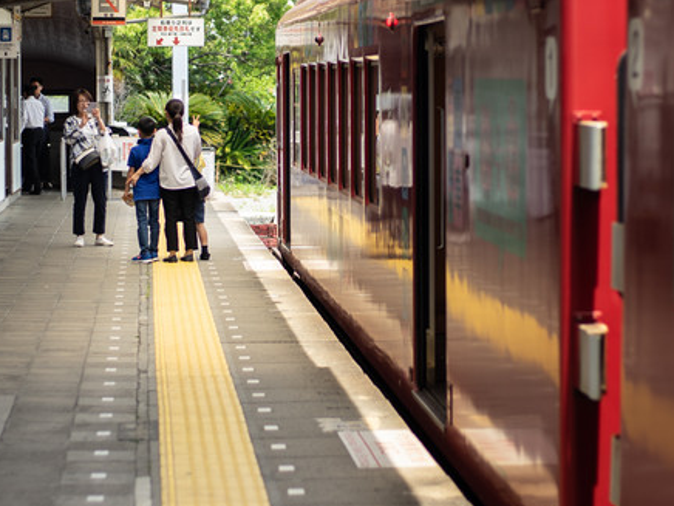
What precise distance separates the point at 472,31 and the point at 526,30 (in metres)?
0.84

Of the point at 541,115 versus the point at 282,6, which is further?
the point at 282,6

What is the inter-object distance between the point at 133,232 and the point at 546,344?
14244 mm

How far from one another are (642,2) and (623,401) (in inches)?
40.5

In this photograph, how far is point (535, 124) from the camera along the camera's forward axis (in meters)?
4.77

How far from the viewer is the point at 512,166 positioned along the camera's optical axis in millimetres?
5120

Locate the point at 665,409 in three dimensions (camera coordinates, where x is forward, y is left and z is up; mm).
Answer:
(3828, -776, -368)

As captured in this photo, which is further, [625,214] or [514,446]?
[514,446]

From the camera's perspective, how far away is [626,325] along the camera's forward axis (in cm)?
415

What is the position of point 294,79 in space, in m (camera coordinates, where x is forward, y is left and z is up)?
(13.70, 0.36, 1.48)

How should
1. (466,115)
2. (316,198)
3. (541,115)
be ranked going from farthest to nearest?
(316,198) > (466,115) > (541,115)

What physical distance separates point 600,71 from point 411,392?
3342 mm

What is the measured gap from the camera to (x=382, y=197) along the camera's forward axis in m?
8.20

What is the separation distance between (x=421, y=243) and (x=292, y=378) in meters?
2.35

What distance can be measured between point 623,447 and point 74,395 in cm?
511

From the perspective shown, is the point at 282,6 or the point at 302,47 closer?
the point at 302,47

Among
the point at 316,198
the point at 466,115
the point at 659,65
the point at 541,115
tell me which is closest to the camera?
the point at 659,65

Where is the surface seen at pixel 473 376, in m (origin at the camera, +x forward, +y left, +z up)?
(5.87, -0.50, -0.45)

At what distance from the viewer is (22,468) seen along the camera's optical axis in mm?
7094

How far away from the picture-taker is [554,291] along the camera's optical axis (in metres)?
4.61

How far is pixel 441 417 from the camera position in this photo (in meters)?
6.95

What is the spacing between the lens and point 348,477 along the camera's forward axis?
6987 mm

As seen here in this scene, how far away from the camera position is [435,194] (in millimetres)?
7151
